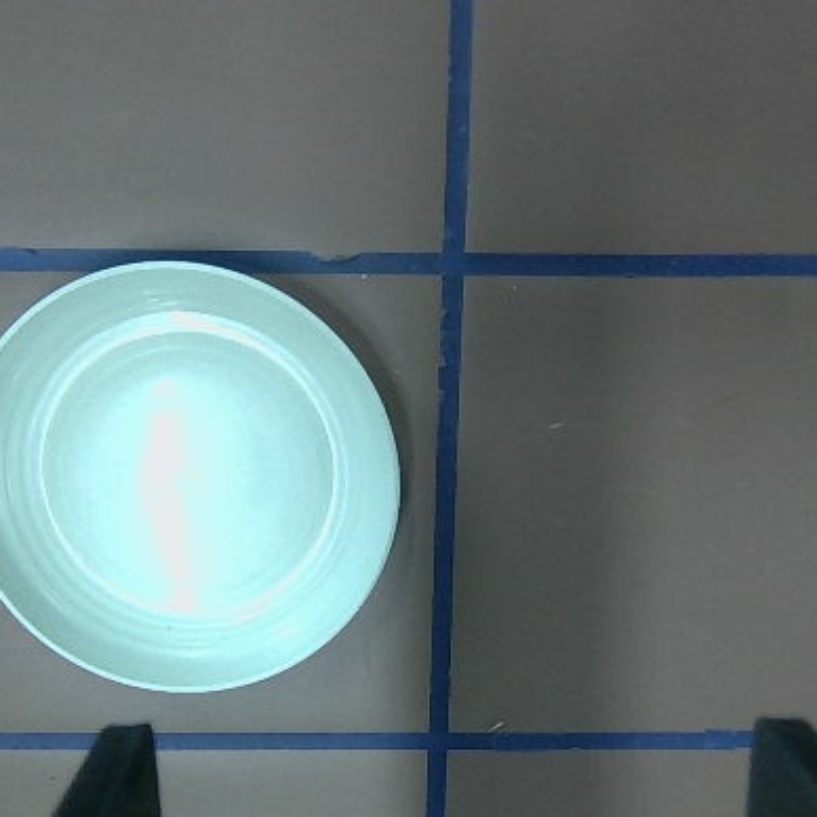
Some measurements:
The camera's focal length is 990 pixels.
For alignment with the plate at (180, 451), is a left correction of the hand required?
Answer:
yep
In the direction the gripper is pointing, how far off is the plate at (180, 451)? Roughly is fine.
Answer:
30 cm
